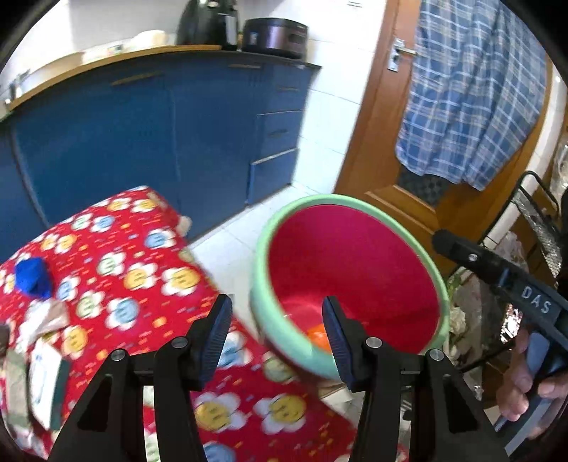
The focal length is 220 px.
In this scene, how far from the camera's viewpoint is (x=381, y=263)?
32.8 cm

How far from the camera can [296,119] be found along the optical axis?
102.6cm

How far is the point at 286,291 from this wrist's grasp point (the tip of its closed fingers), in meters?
0.273

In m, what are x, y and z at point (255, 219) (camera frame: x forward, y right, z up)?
(1.132, -0.120, 0.124)

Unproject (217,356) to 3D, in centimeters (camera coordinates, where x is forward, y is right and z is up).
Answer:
(8.4, -2.7, -5.0)

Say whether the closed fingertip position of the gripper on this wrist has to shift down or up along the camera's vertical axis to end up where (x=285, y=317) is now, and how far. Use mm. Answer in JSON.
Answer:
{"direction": "down", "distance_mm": 28}

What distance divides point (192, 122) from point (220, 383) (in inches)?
27.69

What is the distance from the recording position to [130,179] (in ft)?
1.710

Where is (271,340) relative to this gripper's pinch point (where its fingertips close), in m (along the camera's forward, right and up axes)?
(0.059, -0.007, -0.056)

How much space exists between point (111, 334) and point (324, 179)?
1249 millimetres

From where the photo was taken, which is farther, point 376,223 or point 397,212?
point 397,212

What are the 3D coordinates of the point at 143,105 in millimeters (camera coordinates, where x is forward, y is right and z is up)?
(416, -362, 367)

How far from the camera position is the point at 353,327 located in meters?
0.087

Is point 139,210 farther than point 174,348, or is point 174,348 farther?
point 139,210

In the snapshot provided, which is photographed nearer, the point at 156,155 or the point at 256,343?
the point at 256,343

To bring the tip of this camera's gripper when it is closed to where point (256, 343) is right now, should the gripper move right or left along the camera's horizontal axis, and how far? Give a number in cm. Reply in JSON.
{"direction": "left", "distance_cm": 2.0}

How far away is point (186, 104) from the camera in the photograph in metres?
0.526

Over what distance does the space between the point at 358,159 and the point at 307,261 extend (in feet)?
2.852

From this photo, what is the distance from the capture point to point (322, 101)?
0.956 meters

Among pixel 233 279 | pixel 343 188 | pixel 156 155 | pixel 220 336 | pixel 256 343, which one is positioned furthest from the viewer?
pixel 343 188

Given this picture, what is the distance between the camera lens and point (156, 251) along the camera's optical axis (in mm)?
233

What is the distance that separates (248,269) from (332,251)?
2.014ft

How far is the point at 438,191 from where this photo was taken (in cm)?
83.2

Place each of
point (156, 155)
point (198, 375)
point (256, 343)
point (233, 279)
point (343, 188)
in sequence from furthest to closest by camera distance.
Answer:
1. point (343, 188)
2. point (233, 279)
3. point (156, 155)
4. point (256, 343)
5. point (198, 375)

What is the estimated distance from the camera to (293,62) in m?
0.707

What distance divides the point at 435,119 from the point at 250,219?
3.319 feet

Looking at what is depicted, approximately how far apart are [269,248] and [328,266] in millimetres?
171
